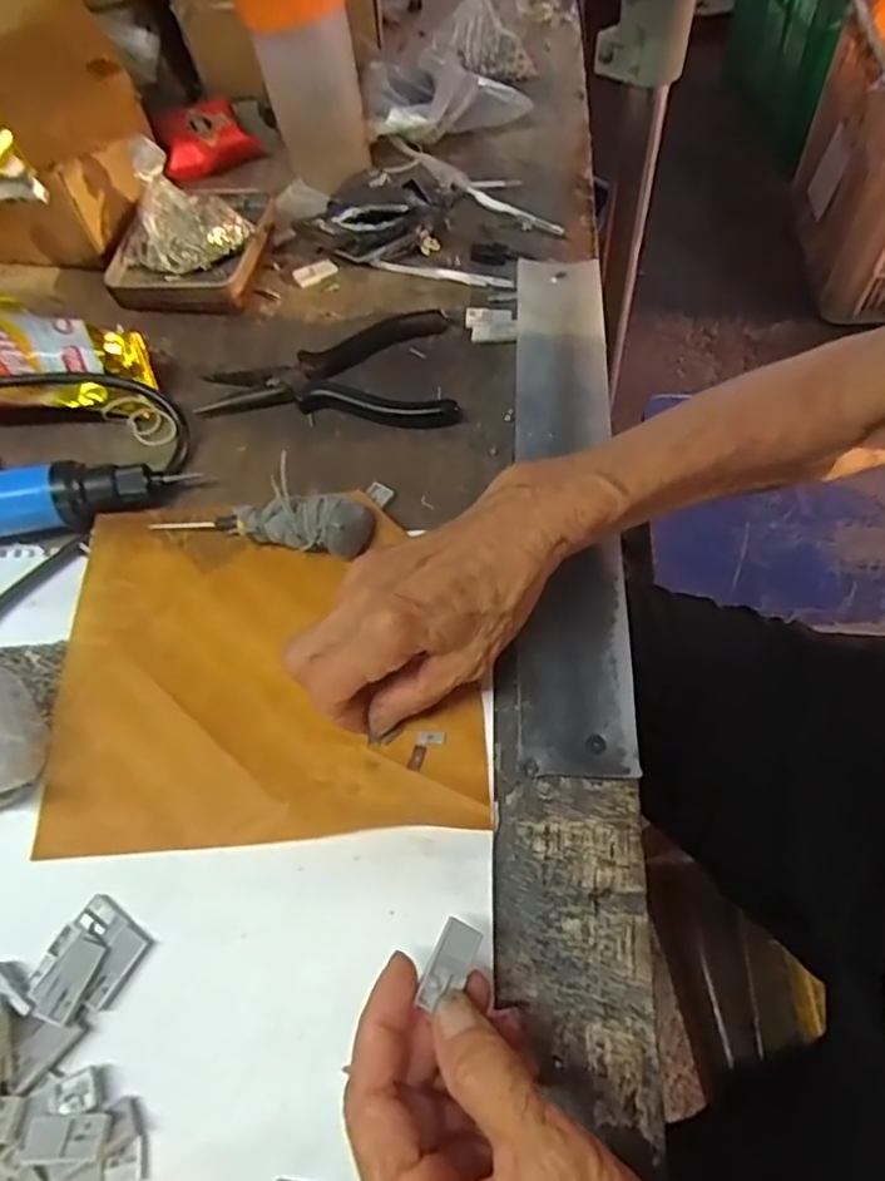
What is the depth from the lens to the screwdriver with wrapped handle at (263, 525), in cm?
36.7
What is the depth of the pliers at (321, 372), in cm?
43.1
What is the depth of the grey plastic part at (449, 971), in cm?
23.2
